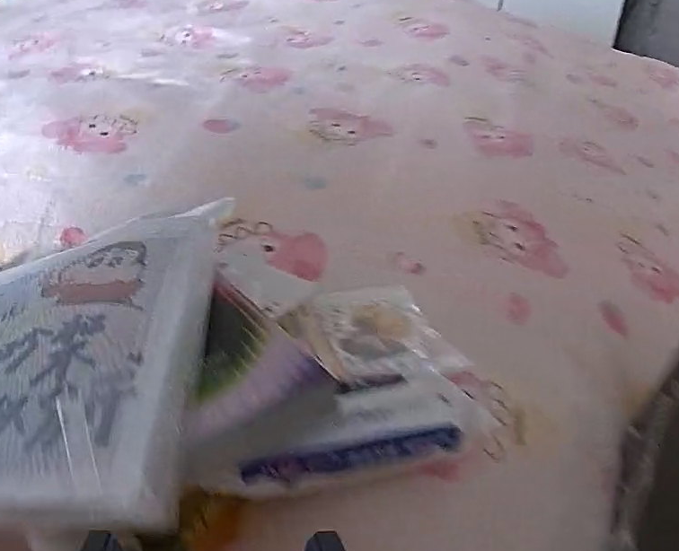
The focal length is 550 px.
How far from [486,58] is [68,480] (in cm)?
78.0

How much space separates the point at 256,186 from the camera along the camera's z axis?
1.404 feet

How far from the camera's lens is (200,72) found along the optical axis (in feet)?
1.978

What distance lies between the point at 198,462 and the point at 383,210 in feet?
0.928

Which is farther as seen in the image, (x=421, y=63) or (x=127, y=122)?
(x=421, y=63)

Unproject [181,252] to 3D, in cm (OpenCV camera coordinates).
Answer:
(-7.3, -1.2, 25.5)

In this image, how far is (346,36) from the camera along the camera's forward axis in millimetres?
745

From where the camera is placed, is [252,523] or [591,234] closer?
[252,523]

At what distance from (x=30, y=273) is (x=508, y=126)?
51.2 cm

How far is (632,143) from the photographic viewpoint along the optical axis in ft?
2.275

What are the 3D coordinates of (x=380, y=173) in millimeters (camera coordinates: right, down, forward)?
(37, -88, 471)

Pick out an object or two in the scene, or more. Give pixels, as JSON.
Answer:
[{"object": "small card packet", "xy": [363, 327]}]

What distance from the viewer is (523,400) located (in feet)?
1.030

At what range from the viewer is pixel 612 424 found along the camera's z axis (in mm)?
318

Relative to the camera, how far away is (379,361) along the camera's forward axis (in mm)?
277

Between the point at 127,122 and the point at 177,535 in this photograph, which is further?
the point at 127,122

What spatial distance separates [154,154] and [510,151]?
34.7 centimetres

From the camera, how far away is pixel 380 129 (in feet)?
1.747
